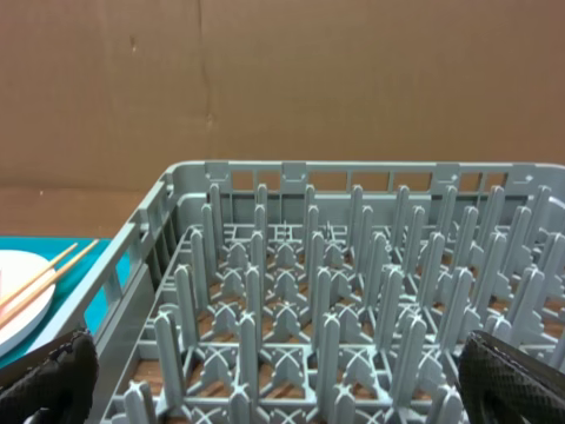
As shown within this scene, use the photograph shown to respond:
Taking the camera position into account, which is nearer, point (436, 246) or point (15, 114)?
point (436, 246)

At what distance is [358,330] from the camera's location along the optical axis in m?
0.32

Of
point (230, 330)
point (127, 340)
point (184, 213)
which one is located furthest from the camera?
point (184, 213)

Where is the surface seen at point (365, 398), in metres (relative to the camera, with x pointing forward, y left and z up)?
(0.277, -0.060, -0.135)

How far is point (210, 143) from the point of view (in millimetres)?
601

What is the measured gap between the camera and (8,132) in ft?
2.00

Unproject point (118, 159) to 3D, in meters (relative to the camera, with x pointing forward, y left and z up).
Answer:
(0.620, 0.269, 0.086)

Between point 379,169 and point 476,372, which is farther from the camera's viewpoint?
point 379,169

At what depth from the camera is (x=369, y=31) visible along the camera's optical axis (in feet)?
1.72

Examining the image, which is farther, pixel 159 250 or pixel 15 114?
pixel 15 114

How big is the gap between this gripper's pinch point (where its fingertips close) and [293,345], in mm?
230

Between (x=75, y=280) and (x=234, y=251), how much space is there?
6.49 inches

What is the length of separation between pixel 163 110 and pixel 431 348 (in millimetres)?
486

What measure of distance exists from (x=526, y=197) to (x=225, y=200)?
0.38m

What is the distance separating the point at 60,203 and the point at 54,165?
8.0 cm

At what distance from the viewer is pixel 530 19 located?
508mm

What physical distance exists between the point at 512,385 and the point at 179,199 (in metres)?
0.42

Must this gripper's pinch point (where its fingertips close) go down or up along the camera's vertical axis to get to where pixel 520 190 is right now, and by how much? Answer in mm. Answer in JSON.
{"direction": "up", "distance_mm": 62}

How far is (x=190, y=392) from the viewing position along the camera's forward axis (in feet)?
0.91

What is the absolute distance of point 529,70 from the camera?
53.6cm

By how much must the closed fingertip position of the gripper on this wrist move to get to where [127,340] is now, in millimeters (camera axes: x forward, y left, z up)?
(199, 118, -66)

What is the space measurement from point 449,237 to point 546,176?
13.8 centimetres

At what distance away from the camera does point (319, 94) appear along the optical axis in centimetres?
56.2

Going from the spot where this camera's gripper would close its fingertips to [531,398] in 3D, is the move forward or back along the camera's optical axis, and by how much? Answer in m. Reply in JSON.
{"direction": "back", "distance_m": 0.025}

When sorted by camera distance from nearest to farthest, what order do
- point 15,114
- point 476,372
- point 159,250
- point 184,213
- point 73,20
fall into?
point 476,372
point 159,250
point 184,213
point 73,20
point 15,114

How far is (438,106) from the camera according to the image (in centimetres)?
56.2

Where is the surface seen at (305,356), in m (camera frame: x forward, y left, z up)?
(0.302, -0.018, -0.114)
